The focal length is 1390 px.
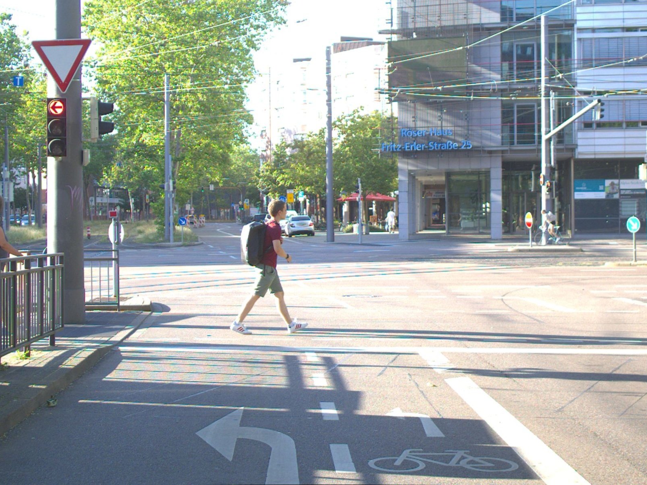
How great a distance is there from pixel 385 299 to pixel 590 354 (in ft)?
32.4

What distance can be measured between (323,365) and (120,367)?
2.02 metres

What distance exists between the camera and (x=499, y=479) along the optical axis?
8.07 m

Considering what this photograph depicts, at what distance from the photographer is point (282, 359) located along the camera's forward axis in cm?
1459

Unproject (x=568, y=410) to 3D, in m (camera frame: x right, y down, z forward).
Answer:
(1.94, 1.32, 11.01)

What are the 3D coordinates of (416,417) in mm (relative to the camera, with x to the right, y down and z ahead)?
(705, 1317, 10508)

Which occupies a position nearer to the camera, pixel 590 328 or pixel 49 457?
pixel 49 457

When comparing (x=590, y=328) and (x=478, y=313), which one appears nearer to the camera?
(x=590, y=328)

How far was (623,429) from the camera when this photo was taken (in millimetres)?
10070

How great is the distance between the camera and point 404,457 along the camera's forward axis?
878 cm

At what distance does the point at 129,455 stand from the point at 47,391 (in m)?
2.54

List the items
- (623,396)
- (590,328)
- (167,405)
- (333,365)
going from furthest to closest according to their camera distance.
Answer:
(590,328) > (333,365) > (623,396) > (167,405)

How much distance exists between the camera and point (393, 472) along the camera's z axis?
8.15 metres

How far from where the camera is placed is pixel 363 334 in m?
17.7

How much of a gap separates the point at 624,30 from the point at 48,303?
61944mm

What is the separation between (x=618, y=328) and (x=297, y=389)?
8343 millimetres

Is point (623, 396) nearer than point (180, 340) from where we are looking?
Yes

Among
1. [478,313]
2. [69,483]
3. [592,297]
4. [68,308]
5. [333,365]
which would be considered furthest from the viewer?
[592,297]

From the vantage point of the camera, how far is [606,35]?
7224 cm

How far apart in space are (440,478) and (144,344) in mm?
8404

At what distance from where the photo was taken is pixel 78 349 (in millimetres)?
14582

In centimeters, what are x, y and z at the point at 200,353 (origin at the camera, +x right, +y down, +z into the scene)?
(-135, 120, 1514)

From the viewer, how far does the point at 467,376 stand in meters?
13.3
